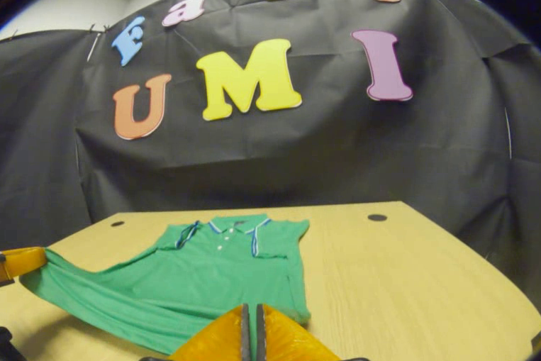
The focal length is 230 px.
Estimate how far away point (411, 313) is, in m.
0.220
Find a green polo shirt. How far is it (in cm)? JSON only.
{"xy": [222, 264], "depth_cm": 42.2}
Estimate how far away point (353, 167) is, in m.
0.669
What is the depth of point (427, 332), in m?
0.178
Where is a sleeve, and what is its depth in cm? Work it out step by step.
Position in the image: (279, 234)
Opposite edges: (253, 238), (300, 238)
Apparent span = 300 − 253 = 47 px
True span ≈ 10.6 cm
Depth = focal length × true span / apparent span = 230 × 10.6 / 47 = 51.9 cm
